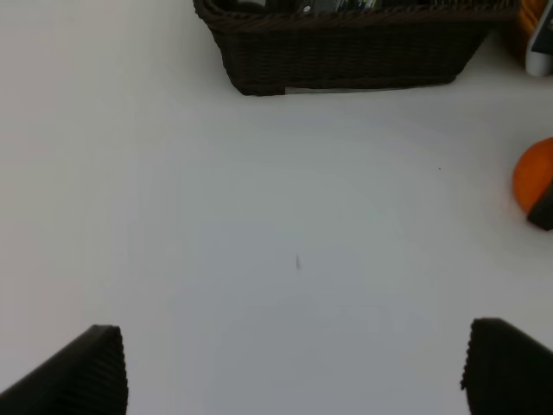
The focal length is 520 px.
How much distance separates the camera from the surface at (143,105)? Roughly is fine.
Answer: ~52 centimetres
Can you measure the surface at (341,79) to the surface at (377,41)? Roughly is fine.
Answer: ~5 centimetres
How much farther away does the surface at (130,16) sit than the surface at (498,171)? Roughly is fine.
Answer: ~11 centimetres
